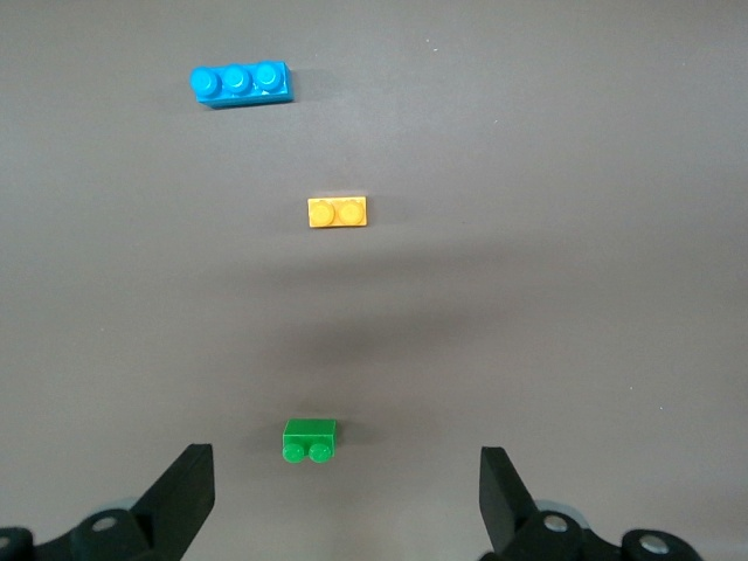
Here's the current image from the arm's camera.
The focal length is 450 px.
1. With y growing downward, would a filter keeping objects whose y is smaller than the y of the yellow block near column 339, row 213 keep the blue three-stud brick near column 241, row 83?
Yes
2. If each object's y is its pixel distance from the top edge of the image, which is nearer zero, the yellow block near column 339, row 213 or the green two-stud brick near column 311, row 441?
The yellow block
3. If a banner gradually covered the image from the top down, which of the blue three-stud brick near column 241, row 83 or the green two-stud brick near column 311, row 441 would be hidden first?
The blue three-stud brick
